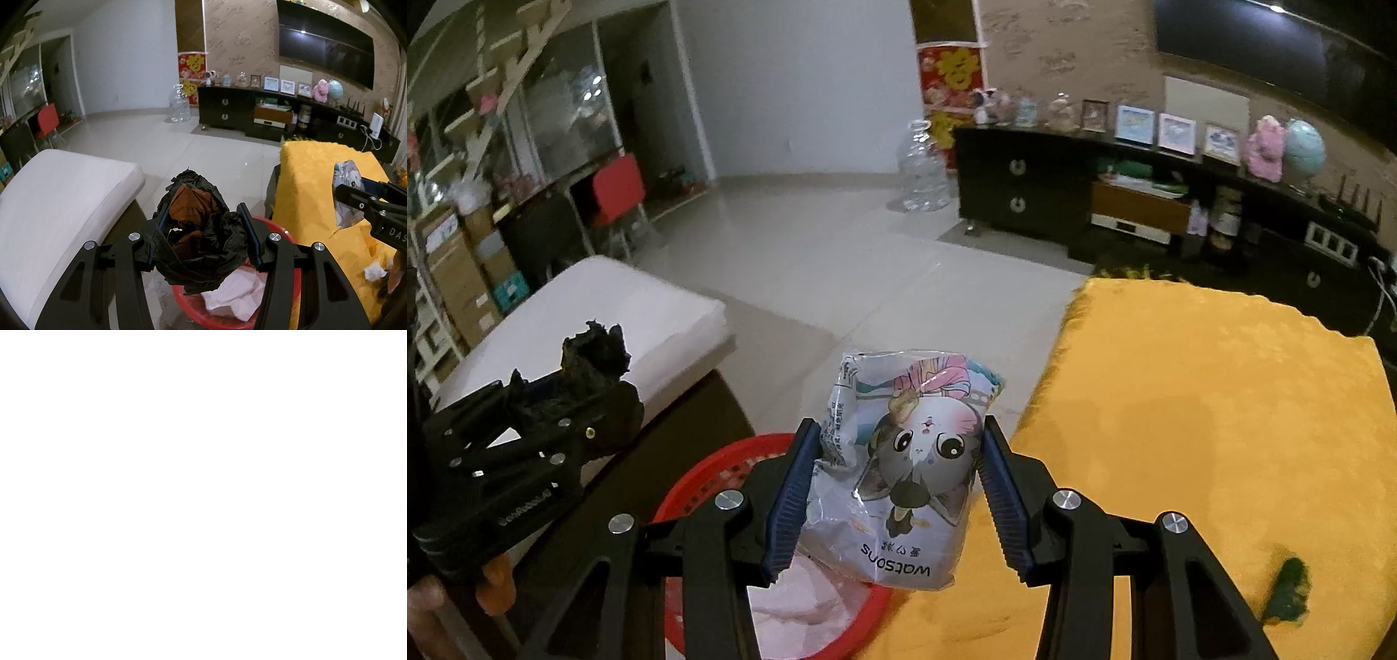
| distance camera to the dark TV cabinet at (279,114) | 1.209 metres |
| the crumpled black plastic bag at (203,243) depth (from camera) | 0.080 metres |
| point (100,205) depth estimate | 0.286 metres |
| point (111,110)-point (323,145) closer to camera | point (323,145) |
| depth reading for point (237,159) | 1.107 metres |
